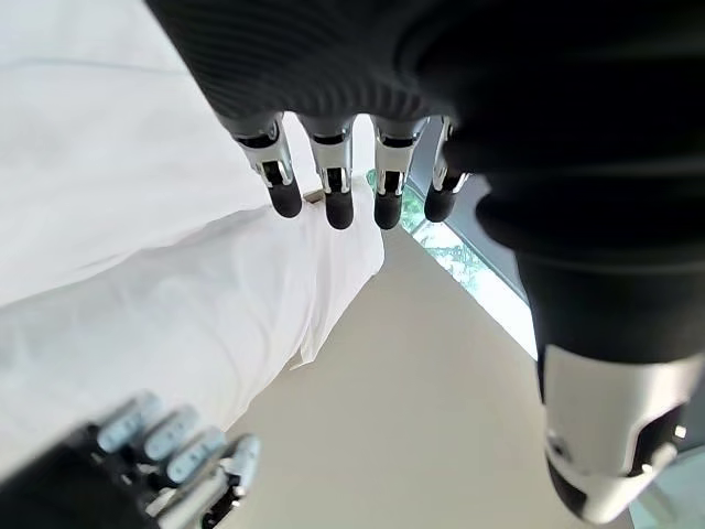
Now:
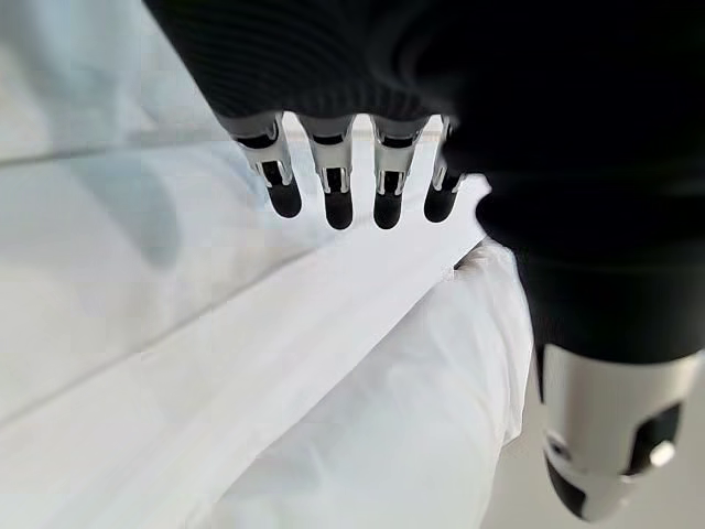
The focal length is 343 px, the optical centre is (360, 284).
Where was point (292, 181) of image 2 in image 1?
on the gripper
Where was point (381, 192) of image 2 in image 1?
on the gripper
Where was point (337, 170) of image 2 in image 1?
on the gripper
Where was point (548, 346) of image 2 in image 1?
on the gripper
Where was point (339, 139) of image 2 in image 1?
on the gripper
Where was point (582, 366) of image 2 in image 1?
on the gripper
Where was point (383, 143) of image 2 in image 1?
on the gripper
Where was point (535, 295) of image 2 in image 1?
on the gripper
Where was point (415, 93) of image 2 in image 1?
on the gripper
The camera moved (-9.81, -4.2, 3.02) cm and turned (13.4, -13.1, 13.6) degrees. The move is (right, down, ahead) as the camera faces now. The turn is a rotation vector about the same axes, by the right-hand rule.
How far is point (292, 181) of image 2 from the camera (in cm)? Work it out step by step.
In image 1: it moves with the camera, so can't triangulate
Depth by eye ~ 15.2 cm
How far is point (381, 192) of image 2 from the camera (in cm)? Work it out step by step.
In image 1: it moves with the camera, so can't triangulate
Depth by eye ~ 17.6 cm
